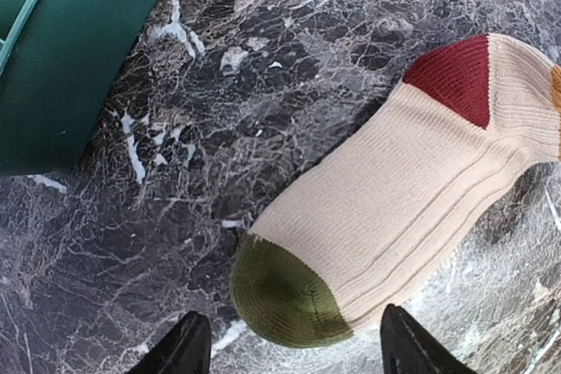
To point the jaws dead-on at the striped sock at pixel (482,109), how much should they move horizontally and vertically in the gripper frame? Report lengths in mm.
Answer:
94 millimeters to the right and 51 millimeters up
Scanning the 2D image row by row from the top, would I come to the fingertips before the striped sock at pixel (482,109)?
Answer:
no
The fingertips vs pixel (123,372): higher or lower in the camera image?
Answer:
higher
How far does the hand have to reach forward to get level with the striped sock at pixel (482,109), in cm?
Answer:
7.2 centimeters
